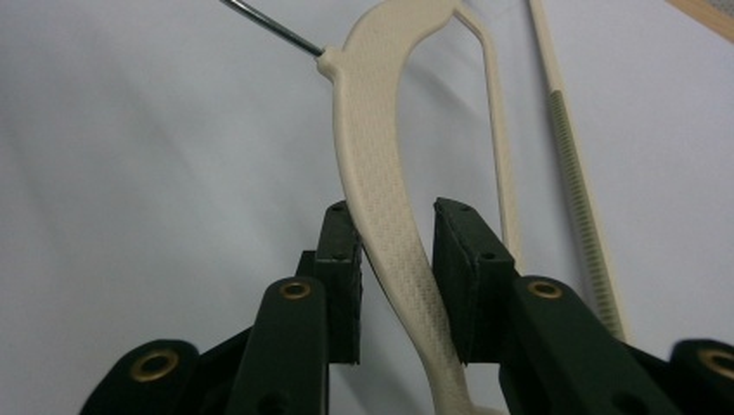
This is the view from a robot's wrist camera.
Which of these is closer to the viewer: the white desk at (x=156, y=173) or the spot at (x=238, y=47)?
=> the white desk at (x=156, y=173)
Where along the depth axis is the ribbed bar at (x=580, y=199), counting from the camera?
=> 161 mm
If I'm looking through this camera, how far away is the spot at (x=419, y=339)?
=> 80 mm
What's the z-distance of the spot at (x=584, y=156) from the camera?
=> 177 mm
